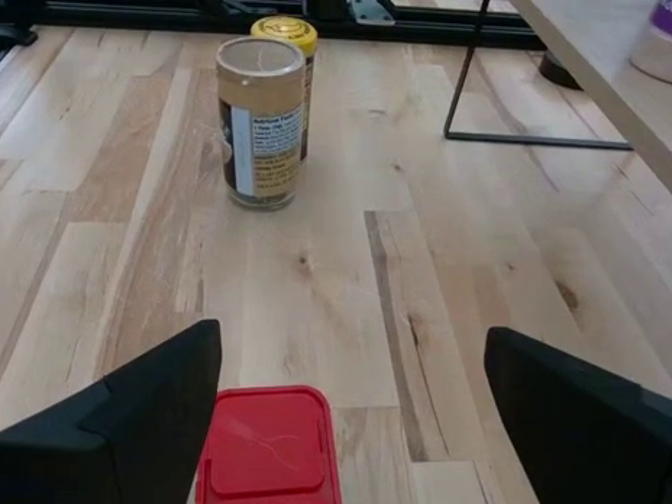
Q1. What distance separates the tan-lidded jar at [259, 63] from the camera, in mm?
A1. 299 mm.

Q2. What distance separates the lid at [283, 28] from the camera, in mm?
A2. 338 mm.

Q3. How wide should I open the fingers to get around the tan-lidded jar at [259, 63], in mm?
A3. 54 mm.

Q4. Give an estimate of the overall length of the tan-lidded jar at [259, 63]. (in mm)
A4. 117 mm.

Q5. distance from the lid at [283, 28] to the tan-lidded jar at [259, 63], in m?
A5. 0.058 m.

